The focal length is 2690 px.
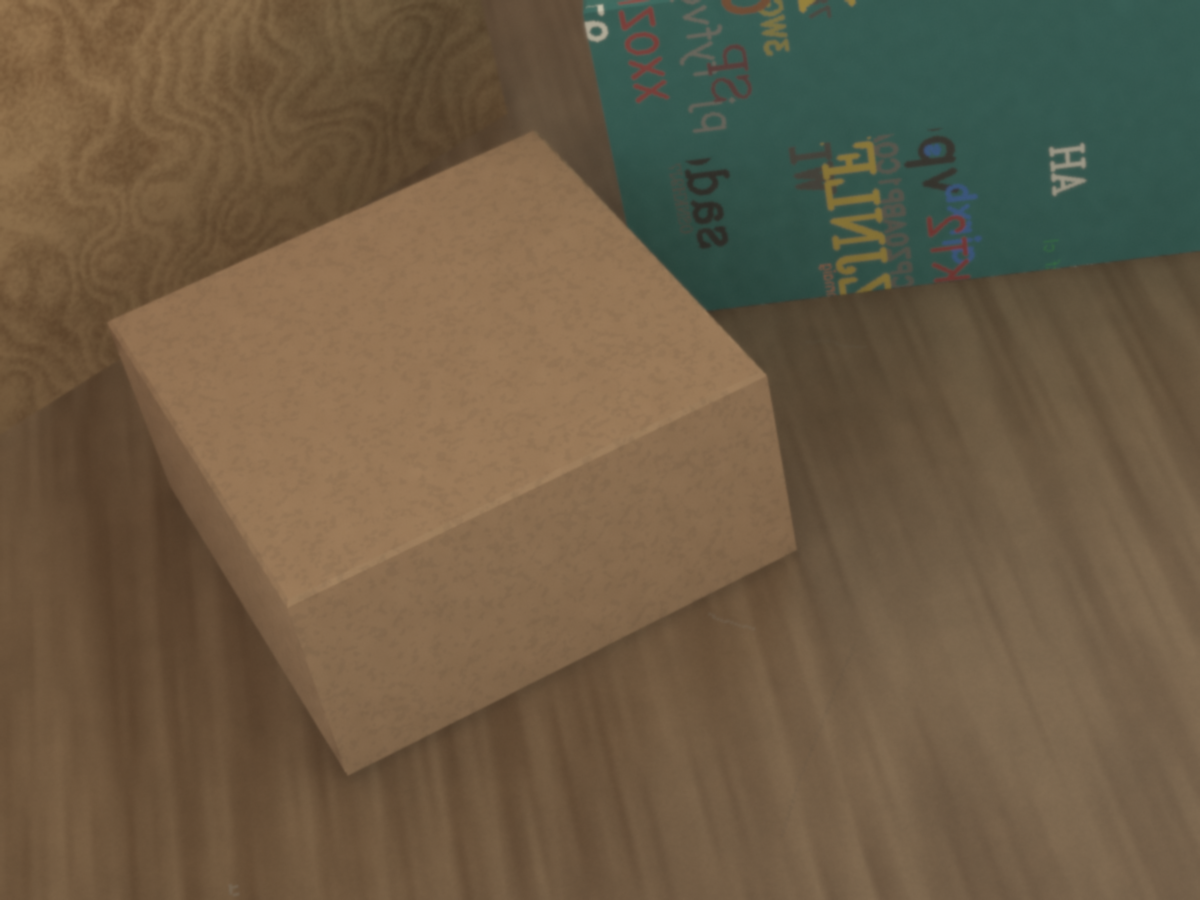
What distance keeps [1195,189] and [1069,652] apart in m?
0.11

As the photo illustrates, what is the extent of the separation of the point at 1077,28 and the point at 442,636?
0.530 feet

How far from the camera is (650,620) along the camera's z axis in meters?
0.48

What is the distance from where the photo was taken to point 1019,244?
526 mm

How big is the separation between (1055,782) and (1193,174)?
0.14 metres

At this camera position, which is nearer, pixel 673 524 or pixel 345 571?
pixel 345 571

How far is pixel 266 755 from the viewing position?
1.550 ft

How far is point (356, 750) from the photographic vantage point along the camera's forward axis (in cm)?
46.2

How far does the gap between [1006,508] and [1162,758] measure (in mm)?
64

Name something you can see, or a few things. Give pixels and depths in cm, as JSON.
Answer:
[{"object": "box", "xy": [457, 443], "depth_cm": 45.7}]

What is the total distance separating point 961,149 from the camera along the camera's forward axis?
0.51 metres

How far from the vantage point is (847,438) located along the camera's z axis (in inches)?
19.92

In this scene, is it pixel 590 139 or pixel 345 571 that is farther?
pixel 590 139

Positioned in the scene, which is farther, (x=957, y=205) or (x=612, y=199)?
(x=612, y=199)

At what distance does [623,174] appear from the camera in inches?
20.31

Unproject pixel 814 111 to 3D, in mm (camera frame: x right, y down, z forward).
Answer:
(40, -64, 505)

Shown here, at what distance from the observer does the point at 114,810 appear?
0.47 metres

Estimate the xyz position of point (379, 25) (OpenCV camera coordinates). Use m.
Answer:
(-0.046, -0.089, 0.566)
